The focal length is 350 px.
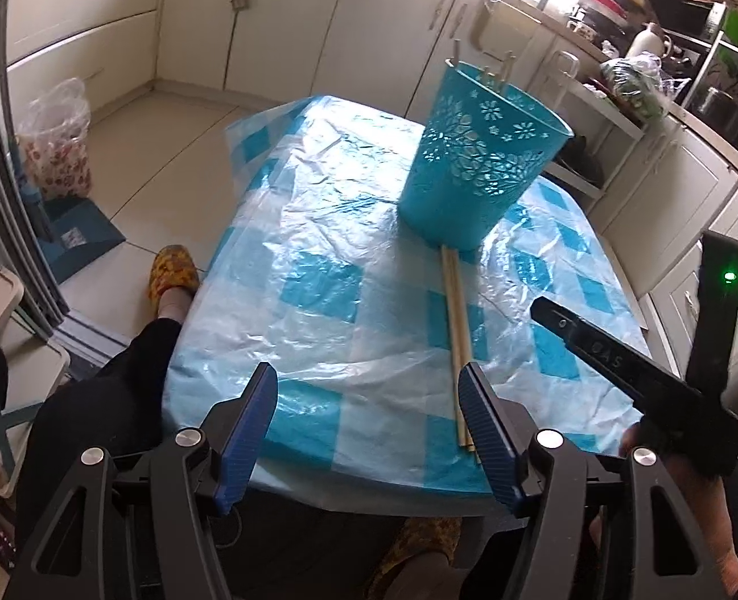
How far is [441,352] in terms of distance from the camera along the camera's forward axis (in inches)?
9.97

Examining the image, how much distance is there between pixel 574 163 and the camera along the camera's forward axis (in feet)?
3.28

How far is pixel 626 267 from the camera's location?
2.842ft

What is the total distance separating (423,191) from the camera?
0.31 meters

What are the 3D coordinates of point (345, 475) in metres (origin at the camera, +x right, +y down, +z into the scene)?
(-0.013, 0.096, 0.174)

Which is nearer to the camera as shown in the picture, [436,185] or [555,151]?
[555,151]

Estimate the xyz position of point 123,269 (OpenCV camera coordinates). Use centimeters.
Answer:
(-55.9, -6.1, 65.5)

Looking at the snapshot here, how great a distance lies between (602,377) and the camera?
0.958 ft

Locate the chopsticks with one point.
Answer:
[458,341]

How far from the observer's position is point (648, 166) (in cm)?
79.2

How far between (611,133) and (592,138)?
0.09m

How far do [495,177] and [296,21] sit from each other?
115.4cm

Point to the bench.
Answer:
(322, 274)

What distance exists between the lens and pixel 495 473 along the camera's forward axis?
0.08 m

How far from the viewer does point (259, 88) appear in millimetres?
1145

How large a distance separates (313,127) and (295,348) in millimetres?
302

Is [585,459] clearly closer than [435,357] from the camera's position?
Yes

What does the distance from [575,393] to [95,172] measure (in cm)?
125.6

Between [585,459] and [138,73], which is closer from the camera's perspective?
[585,459]
